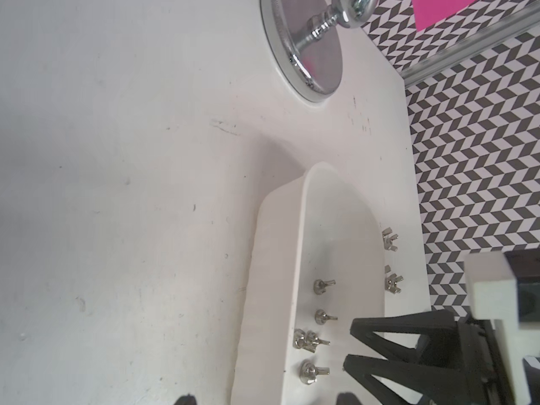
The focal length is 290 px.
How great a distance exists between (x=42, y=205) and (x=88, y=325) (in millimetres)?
70

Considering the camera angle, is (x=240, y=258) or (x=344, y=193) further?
(x=344, y=193)

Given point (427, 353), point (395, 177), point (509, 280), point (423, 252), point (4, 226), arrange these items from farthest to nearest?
1. point (423, 252)
2. point (395, 177)
3. point (427, 353)
4. point (509, 280)
5. point (4, 226)

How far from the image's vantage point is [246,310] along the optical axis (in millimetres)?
239

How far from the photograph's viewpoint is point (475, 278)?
178 millimetres

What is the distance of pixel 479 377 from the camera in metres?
0.193

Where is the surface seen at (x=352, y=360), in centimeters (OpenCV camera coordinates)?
(6.7, 12.2, 22.9)

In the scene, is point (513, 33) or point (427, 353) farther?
point (513, 33)

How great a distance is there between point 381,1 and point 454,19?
185 millimetres

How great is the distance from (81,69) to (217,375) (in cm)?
22.4

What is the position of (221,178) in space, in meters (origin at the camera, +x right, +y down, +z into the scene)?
(-0.044, -0.019, 0.254)

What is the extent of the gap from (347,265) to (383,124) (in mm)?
359

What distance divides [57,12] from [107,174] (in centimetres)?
9.7

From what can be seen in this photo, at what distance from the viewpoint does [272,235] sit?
0.247m

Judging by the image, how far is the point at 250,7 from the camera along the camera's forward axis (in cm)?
33.8

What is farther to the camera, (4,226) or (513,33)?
(513,33)

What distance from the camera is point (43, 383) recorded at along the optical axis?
132 mm

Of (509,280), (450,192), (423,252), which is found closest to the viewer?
(509,280)

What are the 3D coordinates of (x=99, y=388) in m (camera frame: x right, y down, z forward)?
(-0.101, 0.103, 0.151)

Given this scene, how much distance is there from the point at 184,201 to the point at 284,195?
3.42 inches

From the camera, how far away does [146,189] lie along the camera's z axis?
198 millimetres

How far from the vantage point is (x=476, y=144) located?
70.7 centimetres

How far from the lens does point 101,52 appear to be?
0.195 meters
